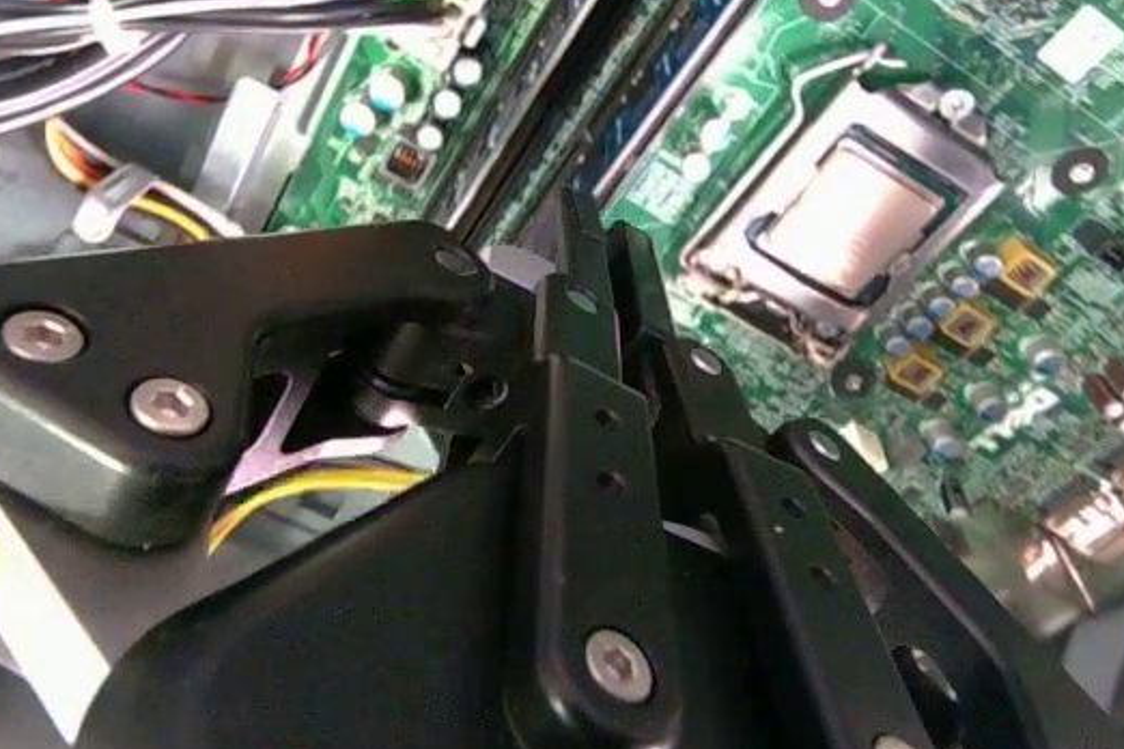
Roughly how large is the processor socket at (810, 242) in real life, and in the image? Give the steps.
True size ≈ 6.6 cm
Edge pixels: (738, 315), (938, 115)
Size in pixels = sqrt((938 - 738)^2 + (315 - 115)^2) = 283 px
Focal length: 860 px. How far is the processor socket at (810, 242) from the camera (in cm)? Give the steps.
Distance from the camera = focal length * true size / size in pixels = 860 * 6.6 / 283 = 20.1 cm
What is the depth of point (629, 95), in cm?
18.7
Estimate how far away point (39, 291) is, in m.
0.078
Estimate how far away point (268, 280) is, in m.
0.095
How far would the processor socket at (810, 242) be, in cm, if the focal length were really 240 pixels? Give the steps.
Distance from the camera = focal length * true size / size in pixels = 240 * 6.6 / 283 = 5.6 cm
